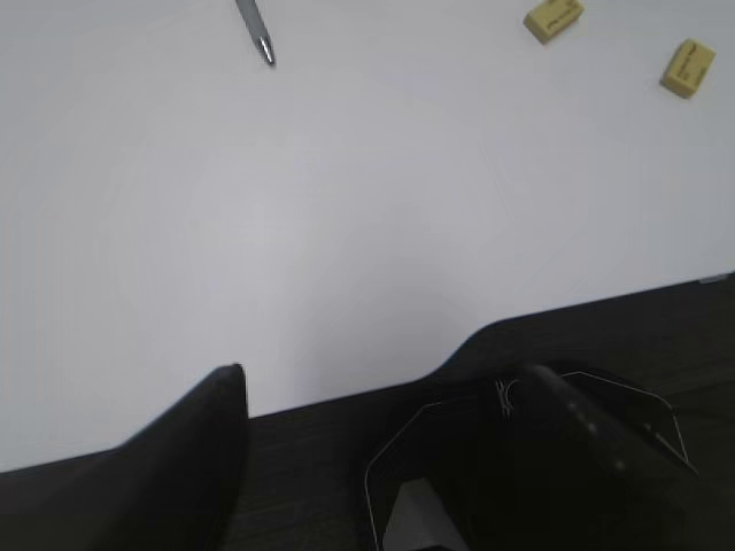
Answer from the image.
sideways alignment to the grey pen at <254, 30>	7.6 centimeters to the left
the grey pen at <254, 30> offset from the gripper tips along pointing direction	28.5 centimeters
